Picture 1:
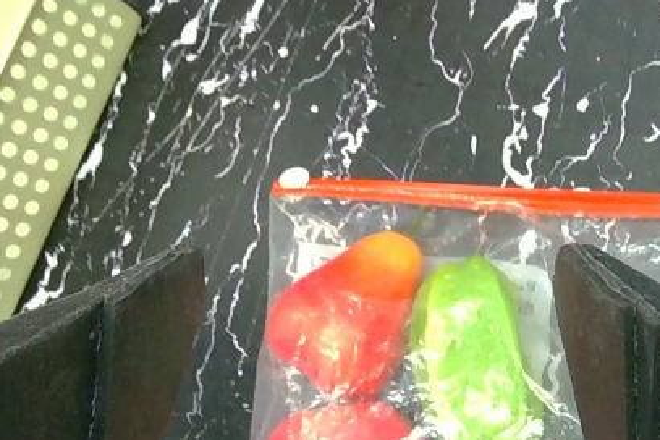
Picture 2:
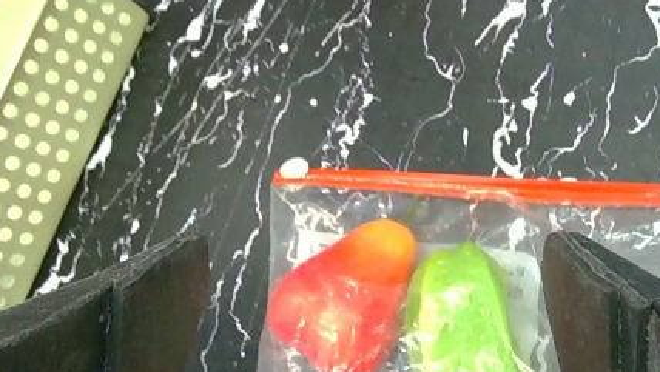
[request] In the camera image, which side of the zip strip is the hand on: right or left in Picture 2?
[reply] left
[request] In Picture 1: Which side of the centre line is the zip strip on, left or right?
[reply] right
